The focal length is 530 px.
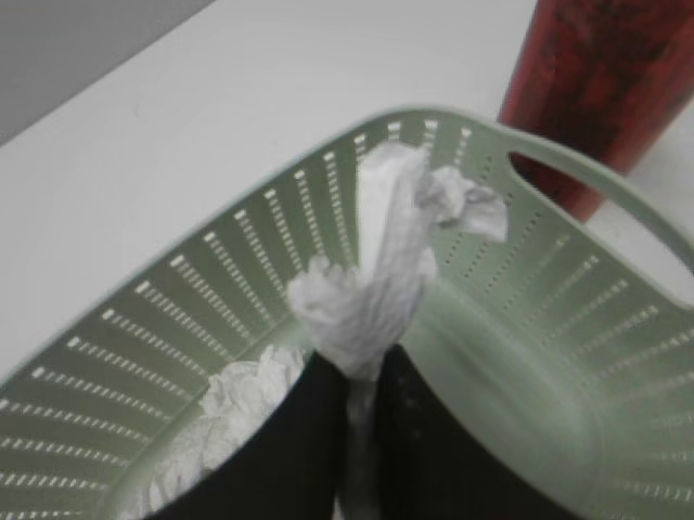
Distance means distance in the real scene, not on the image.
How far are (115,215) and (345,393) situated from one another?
280mm

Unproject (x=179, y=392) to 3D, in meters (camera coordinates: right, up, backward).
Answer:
(-0.077, -0.069, -0.245)

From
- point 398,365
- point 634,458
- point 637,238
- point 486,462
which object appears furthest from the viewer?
point 637,238

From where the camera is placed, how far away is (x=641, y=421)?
0.219 m

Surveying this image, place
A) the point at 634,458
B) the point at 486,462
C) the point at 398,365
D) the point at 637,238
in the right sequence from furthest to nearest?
the point at 637,238 > the point at 634,458 > the point at 398,365 > the point at 486,462

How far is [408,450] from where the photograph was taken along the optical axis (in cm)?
7.7

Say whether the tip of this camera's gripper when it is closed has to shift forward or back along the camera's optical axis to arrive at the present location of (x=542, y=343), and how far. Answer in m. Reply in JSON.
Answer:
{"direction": "forward", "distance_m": 0.133}

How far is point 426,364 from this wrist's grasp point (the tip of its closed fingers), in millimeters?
152

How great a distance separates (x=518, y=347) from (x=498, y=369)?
0.015 metres

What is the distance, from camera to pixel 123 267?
1.061 ft

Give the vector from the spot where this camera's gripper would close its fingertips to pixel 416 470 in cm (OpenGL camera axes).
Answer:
(0.7, 0.1, 4.9)

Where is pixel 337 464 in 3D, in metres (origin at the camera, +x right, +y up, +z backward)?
(-0.002, -0.042, -0.102)

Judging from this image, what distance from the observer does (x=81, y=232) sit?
0.333 m

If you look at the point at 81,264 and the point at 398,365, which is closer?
the point at 398,365

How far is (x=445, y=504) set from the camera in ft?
0.207

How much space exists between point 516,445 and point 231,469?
0.689 ft

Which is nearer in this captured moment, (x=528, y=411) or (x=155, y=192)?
(x=528, y=411)

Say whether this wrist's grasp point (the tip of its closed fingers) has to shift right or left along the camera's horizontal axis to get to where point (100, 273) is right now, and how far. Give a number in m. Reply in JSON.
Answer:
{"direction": "left", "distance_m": 0.150}

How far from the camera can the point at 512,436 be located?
0.821ft

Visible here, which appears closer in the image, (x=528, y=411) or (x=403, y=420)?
(x=403, y=420)

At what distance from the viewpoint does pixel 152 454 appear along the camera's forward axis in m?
0.244

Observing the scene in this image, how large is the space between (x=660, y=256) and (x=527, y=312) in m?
0.103

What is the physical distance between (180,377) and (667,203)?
28.1cm

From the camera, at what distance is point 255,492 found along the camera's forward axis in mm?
66

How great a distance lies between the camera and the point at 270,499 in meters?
0.064

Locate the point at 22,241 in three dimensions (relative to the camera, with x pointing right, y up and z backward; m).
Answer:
(-0.200, 0.001, -0.332)
